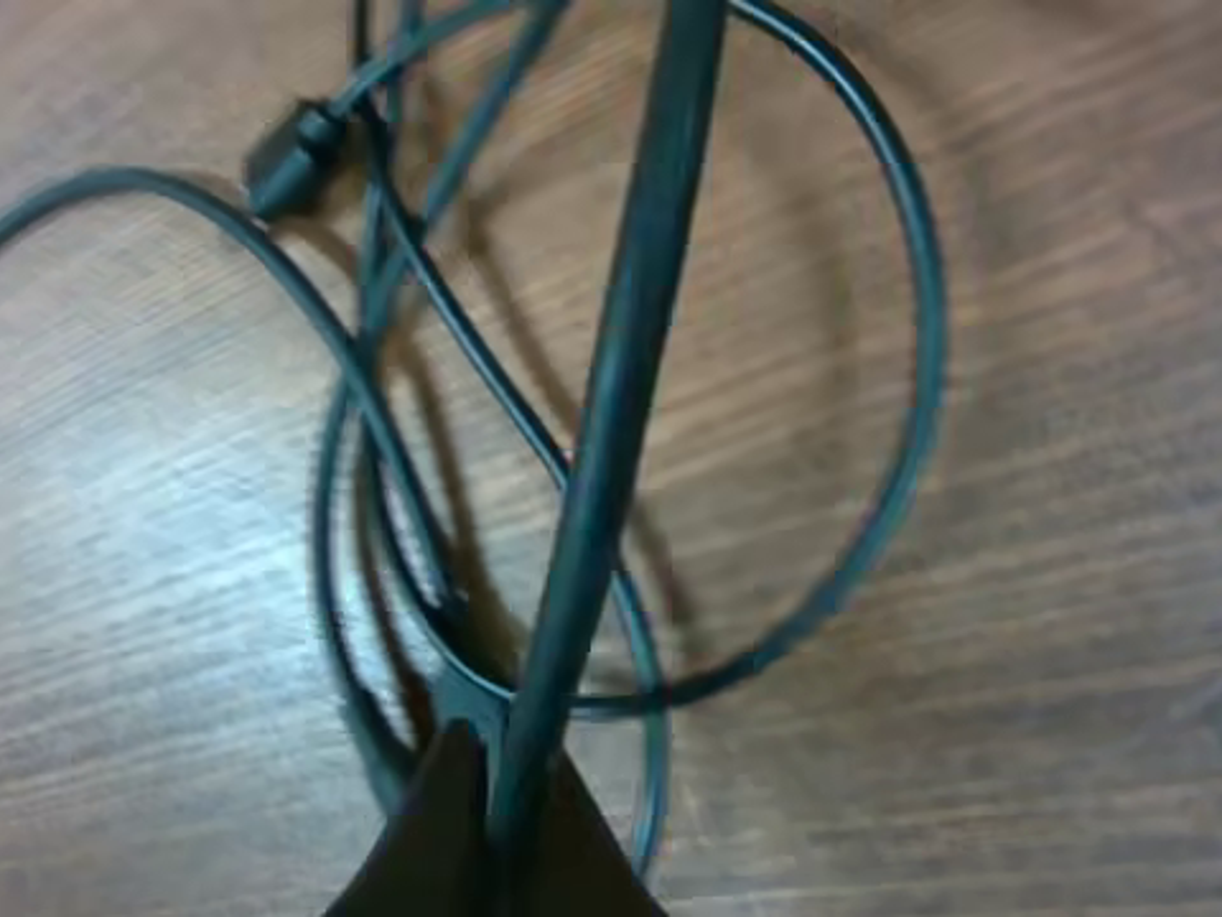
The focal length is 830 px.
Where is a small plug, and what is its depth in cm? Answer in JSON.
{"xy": [291, 161], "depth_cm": 14.5}
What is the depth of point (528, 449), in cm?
13.4
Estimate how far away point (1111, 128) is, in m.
0.106
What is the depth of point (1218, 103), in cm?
10.2
